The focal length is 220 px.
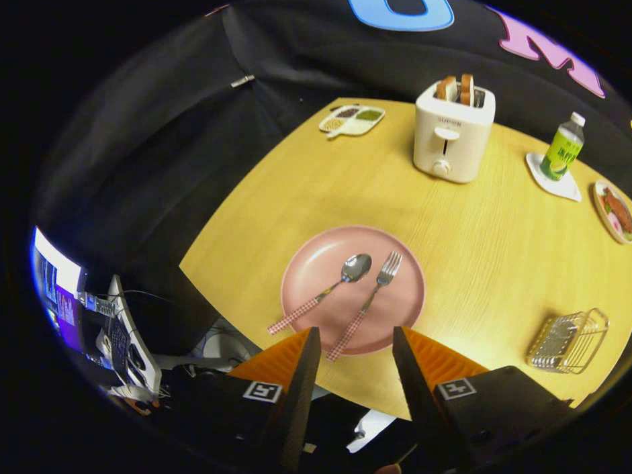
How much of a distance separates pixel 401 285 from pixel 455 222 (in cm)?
15.2

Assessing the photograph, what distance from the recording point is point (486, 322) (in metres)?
0.211

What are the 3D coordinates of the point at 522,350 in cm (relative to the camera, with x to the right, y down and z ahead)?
(27.8, 18.5, 16.0)

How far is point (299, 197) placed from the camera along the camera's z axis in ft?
1.469

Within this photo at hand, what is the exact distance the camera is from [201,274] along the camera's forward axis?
439 millimetres

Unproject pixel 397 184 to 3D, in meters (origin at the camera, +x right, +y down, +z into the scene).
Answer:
(0.151, -0.114, 0.383)

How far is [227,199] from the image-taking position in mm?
542

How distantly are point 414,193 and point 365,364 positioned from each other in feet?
1.094

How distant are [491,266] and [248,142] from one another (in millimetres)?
996

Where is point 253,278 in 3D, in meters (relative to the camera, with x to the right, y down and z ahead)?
(-0.116, 0.084, 0.386)

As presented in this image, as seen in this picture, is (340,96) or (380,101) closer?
(380,101)

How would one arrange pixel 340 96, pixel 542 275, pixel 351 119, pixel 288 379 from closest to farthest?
pixel 288 379 < pixel 542 275 < pixel 351 119 < pixel 340 96

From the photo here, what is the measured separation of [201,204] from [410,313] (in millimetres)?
912

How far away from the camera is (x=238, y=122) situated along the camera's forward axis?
30.84 inches

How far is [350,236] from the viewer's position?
340 millimetres

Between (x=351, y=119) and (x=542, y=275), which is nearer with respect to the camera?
(x=542, y=275)

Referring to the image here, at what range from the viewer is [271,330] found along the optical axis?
285 mm

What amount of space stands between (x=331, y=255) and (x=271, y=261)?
0.116 meters

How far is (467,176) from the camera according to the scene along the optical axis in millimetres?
313

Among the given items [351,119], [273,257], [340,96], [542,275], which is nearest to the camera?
[542,275]

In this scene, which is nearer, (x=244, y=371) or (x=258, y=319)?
(x=244, y=371)

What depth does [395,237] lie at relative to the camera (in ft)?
1.085

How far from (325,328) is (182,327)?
1212 mm
